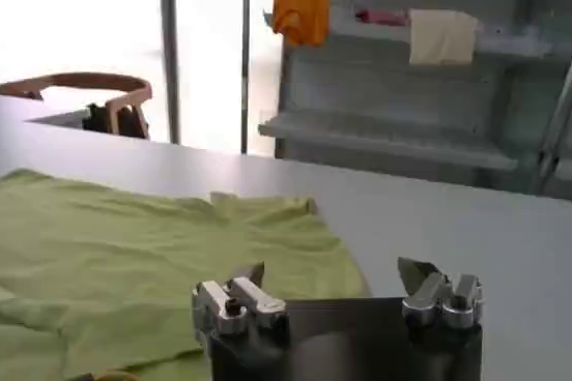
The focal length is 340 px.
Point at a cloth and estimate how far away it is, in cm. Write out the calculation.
Location: (442, 29)
Endpoints: (411, 36), (475, 38)
Span in pixels = √((475 - 411)² + (38 - 36)²) = 64 px
Actual span ≈ 19.4 cm
Distance from the camera = focal length · actual span / span in pixels = 340 · 19.4 / 64 = 103.1 cm
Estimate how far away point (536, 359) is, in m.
0.28
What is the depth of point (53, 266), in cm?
32.4
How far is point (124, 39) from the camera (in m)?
1.86
